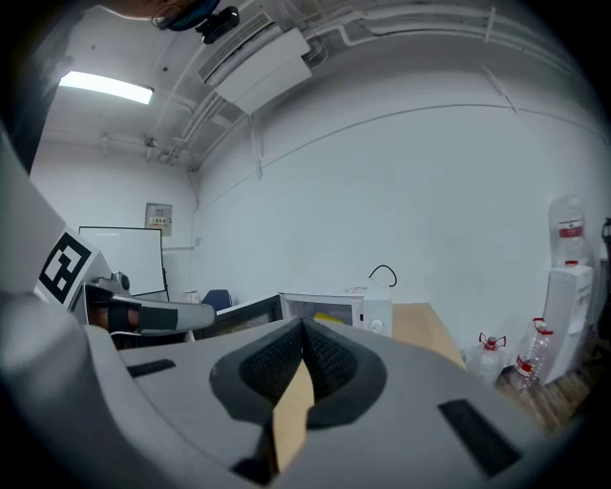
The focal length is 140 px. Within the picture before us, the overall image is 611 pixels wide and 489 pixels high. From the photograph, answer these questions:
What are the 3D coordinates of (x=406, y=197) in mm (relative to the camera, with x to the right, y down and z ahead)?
(617, -289, 755)

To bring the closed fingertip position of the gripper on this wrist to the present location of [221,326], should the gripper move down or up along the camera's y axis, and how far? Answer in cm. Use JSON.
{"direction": "down", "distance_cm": 18.2}

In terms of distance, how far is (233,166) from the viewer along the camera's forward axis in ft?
5.242

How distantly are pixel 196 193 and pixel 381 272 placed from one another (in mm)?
2964

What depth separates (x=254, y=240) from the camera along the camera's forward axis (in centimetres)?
136.1

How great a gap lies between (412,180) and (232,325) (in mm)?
1154

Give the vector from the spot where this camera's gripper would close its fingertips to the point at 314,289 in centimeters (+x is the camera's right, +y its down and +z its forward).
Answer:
(4.1, 12.2, 42.7)

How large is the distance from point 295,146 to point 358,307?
1.344 meters

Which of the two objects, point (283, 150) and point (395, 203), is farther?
point (283, 150)

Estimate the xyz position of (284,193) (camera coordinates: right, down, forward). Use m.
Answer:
(-0.188, -0.441, 1.201)

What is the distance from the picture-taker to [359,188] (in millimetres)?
897

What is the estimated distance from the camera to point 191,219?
80.62 inches

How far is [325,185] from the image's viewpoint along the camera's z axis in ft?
3.342

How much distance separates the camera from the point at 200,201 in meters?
2.020

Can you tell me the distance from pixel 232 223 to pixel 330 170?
1215 millimetres

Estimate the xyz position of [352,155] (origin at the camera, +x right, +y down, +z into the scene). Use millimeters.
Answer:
(340, -644, 916)

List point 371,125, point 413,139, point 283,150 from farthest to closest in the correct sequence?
point 283,150 → point 371,125 → point 413,139

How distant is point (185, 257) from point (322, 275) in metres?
2.231

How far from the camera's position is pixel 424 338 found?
39.1 cm

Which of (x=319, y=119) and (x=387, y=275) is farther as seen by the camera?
(x=319, y=119)

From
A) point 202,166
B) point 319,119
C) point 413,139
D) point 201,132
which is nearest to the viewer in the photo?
point 413,139

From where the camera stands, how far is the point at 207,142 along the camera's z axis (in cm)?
171.3

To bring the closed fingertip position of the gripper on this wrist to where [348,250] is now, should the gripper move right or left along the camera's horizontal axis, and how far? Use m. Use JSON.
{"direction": "right", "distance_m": 0.294}

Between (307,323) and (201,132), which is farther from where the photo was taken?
(201,132)

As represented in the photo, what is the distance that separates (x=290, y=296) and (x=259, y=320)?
0.143 metres

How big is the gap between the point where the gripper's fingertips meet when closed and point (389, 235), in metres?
0.878

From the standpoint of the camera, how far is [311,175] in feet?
3.529
